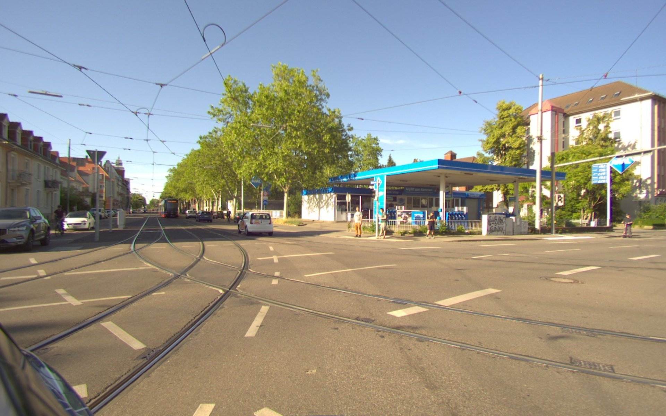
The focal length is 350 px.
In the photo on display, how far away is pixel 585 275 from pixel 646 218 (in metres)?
45.9

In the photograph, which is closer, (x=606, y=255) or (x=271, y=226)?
(x=606, y=255)

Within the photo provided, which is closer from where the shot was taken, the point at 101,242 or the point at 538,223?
the point at 101,242

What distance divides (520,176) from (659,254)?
63.0 ft

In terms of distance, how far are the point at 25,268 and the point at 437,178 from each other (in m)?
31.2

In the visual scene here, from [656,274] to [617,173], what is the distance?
4021cm

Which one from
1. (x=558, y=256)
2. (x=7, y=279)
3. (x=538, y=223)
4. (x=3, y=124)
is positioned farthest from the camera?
(x=3, y=124)

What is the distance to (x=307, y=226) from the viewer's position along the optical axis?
33.5 m

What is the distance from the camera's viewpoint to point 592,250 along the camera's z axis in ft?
48.1

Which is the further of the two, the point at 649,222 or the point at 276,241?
the point at 649,222

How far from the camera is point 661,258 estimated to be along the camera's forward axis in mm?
11526

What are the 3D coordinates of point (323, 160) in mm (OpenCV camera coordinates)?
(-435, -4847, 37463)

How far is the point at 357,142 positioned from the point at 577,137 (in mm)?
40411

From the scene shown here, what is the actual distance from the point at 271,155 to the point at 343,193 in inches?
375

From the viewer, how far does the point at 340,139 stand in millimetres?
38339

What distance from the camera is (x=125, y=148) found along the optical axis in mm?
24042

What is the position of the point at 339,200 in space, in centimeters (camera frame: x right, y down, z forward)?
(130, -73, 4000)

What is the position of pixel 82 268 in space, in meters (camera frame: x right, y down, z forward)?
(-5.75, 1.41, 8.10)

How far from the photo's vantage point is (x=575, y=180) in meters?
39.4

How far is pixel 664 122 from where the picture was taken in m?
47.7

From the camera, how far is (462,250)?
13110 mm

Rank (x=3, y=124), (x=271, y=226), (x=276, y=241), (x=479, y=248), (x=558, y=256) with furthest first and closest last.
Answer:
(x=3, y=124) → (x=271, y=226) → (x=276, y=241) → (x=479, y=248) → (x=558, y=256)

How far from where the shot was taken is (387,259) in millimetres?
10026
